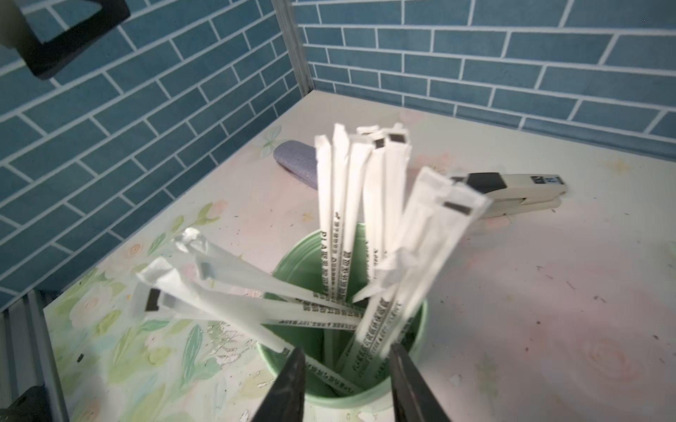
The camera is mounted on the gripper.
Prompt: Looking at this photo, what's the depth of the dozen straws at (x=342, y=219)?
Response: 168 millimetres

Prompt: Distance of the dozen straws at (x=342, y=219) relative to point (x=495, y=375)?
Response: 218 millimetres

Prompt: If I'm looking through this camera, how far away is point (x=231, y=366)?
Response: 286 millimetres

Prompt: I need to know which is nearer the camera, point (x=495, y=375) or point (x=257, y=137).
Response: point (x=495, y=375)

Prompt: If you measured from the camera, how much farther would point (x=260, y=77) be than point (x=176, y=96)?
Response: 120 millimetres

Prompt: Estimate depth: point (x=302, y=72).
Response: 678 millimetres

Prompt: Please report the distance between the lens and point (x=487, y=75).
Response: 430 millimetres

Prompt: Measure how far point (x=176, y=96) and point (x=257, y=137) are from each other.
Response: 169 millimetres

